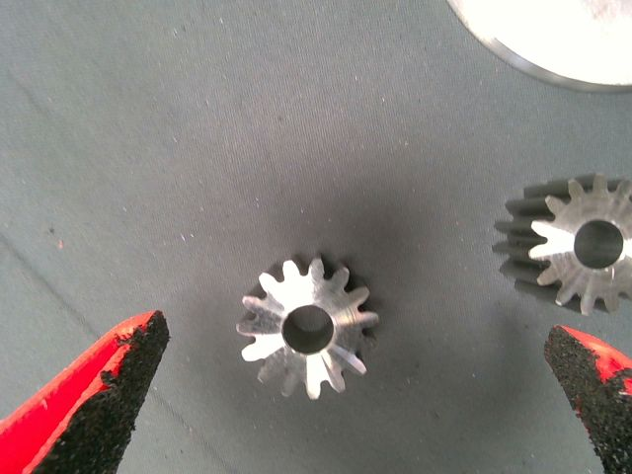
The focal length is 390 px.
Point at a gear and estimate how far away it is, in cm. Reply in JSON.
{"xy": [310, 367], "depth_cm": 12.3}
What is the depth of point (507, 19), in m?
0.128
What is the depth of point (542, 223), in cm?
11.1
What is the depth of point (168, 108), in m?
0.133
